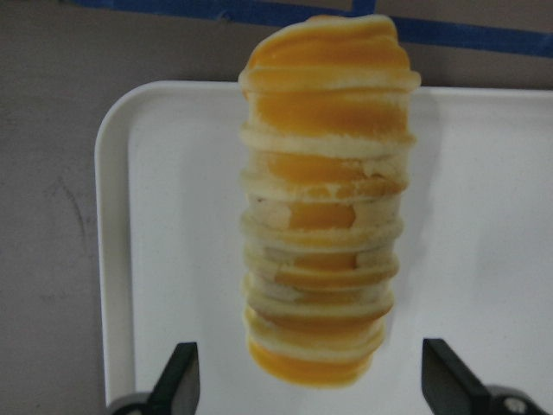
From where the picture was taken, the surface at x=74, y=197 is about eight inches away.
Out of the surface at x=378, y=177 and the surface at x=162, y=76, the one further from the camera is the surface at x=162, y=76.
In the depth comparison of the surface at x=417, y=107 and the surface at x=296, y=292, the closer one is the surface at x=296, y=292.
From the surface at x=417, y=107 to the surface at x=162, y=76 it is five inches.
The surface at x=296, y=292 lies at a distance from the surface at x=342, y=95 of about three inches.
